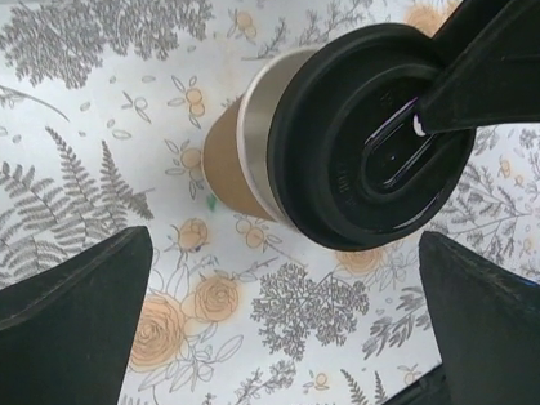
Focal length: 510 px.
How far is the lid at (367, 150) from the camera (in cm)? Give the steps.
Real span ≈ 7.9 cm
Opposite edges: (321, 50), (407, 234)
Span in the image = √((407 - 321)² + (234 - 50)²) = 203 px
Distance = focal length × real span / span in the image = 510 × 7.9 / 203 = 19.8 cm
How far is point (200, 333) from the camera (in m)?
0.288
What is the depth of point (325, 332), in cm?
32.6
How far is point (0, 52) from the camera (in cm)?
25.2
